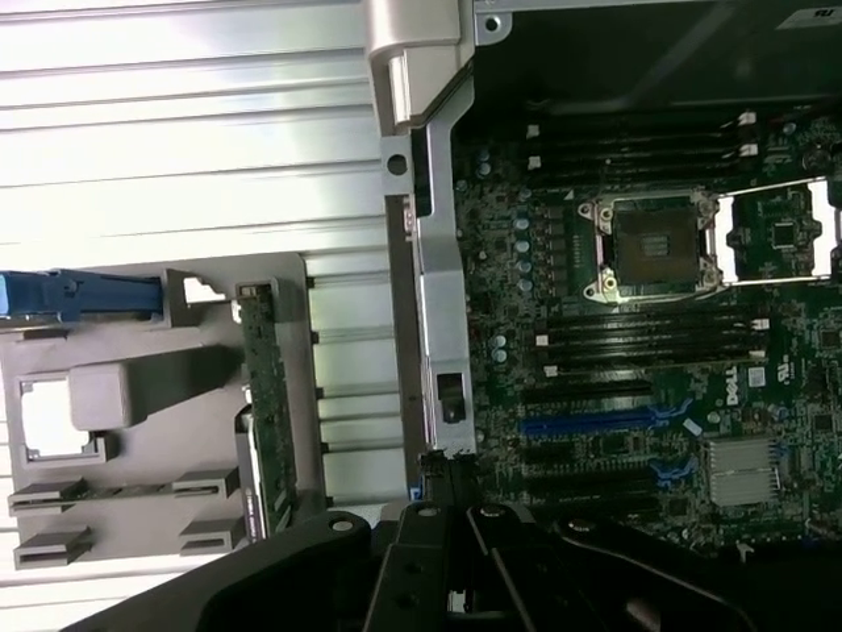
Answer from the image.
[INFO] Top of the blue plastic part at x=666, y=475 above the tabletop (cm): 2.6
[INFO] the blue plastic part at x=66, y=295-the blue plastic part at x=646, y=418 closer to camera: blue plastic part at x=66, y=295
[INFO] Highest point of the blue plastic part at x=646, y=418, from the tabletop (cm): 2.6
